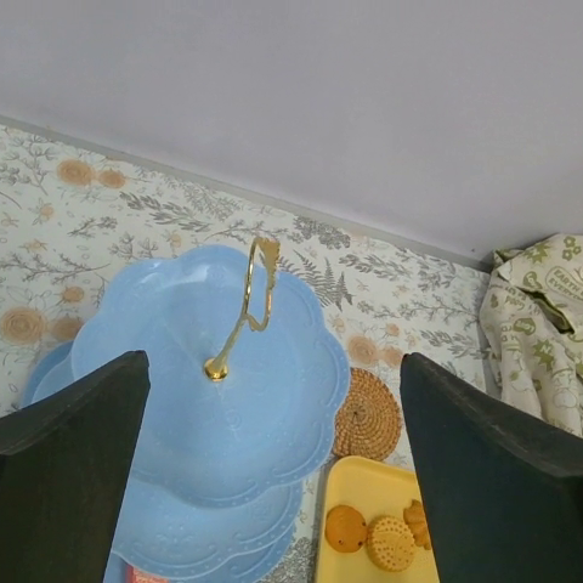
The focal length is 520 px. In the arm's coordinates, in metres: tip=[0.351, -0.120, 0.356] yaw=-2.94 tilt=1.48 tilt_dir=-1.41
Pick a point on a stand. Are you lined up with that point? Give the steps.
Stand: pixel (168, 366)
Spot straight below the gripper: (173, 486)
Error right in the picture ≈ -0.011 m
Error up in the picture ≈ 0.066 m
Picture right, in the arm's axes = (cos(yaw), sin(yaw)) = (cos(-2.94), sin(-2.94)) = (-0.980, -0.200)
Picture up, in the arm's axes = (-sin(yaw), cos(yaw)) = (0.200, -0.980)
Move = error right · picture right + error up · picture up = -0.011 · (-0.980, -0.200) + 0.066 · (0.200, -0.980) = (0.024, -0.062) m
Target = tip + move = (0.351, -0.120) + (0.024, -0.062) = (0.375, -0.182) m
Length of the move = √(0.024² + (-0.062)²) = 0.066 m
Lined up (within 0.02 m)? 0.066 ≥ 0.02, so no
